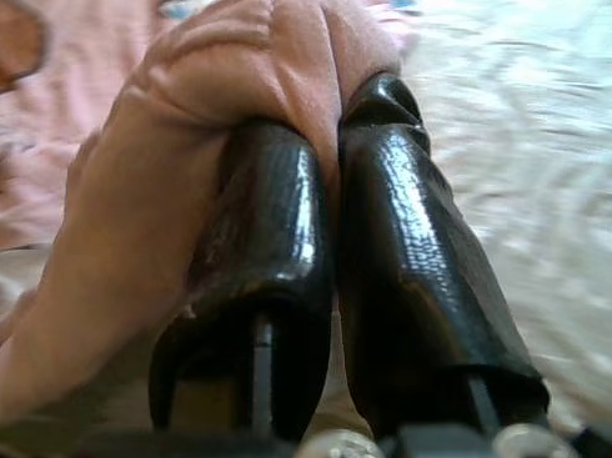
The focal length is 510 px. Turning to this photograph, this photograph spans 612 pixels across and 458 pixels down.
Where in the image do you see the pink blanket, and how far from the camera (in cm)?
(259,55), 7.6 cm

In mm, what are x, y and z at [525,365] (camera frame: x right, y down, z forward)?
(32, 20, 73)

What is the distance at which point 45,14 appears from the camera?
1.813ft

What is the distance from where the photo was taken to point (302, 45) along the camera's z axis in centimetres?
7.8

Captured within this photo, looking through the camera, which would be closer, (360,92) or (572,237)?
(360,92)

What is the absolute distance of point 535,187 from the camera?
509 mm

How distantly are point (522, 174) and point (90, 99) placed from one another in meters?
0.459

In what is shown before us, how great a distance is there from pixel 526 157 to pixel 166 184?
522 mm

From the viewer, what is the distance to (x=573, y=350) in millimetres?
404

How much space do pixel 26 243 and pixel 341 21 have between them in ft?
1.322

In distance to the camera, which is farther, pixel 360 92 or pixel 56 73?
pixel 56 73

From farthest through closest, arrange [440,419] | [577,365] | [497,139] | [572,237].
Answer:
[497,139]
[572,237]
[577,365]
[440,419]

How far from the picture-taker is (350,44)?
8.2cm

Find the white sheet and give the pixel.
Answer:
(557, 130)

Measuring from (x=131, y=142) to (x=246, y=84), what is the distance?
2.8cm

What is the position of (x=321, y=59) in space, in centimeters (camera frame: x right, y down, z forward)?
(0.2, -2.7, 7.7)

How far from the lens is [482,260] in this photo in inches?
2.85

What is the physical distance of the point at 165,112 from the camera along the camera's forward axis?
85mm

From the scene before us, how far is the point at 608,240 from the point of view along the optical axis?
466mm
